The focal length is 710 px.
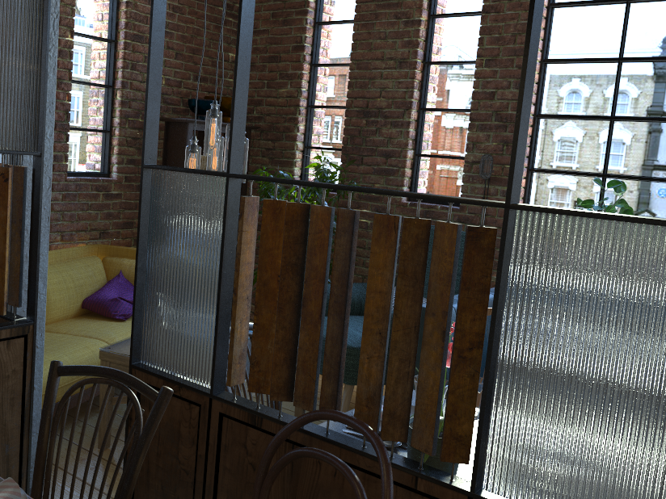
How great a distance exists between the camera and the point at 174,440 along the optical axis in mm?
1999

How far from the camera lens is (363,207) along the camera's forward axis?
201 inches

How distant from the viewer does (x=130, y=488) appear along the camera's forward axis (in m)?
1.65

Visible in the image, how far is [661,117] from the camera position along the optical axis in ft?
14.2

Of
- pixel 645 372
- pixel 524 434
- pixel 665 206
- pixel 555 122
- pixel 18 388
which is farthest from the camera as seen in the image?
pixel 555 122

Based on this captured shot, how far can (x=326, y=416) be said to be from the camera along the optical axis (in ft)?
5.40

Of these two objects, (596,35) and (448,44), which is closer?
(596,35)

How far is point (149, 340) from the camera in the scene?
2064mm

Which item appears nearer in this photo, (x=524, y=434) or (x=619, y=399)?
(x=619, y=399)

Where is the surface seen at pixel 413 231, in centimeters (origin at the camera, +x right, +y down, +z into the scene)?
(17, -4, 156)

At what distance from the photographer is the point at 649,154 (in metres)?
4.38

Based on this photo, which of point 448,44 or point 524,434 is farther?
point 448,44

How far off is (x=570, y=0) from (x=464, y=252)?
3626 millimetres

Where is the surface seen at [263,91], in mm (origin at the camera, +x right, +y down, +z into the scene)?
(-549, -1236, 5521)

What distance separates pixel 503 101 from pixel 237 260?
315cm

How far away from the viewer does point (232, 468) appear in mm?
1883

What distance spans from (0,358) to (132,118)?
2.87 metres

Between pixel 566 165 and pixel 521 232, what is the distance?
133 inches

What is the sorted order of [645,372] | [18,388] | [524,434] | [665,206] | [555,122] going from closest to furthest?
[645,372], [524,434], [18,388], [665,206], [555,122]

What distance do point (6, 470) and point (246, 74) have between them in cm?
165

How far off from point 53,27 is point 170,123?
2.42 metres

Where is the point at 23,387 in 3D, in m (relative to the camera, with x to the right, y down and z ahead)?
(-1.09, 0.49, 2.41)

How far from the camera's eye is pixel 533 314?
1.45 metres
